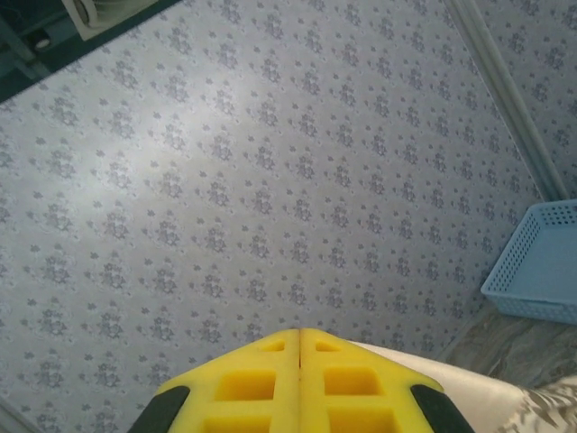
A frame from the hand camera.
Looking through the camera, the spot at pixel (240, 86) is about 26.6 in away.
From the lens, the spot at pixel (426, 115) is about 32.5 in away.
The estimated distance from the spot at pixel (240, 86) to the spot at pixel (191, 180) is 8.0 in.
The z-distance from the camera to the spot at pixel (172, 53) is 24.8 in.
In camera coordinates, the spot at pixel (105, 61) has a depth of 23.4 in.
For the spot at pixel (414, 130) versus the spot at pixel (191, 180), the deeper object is the spot at pixel (414, 130).
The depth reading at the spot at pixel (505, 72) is 33.3 in.
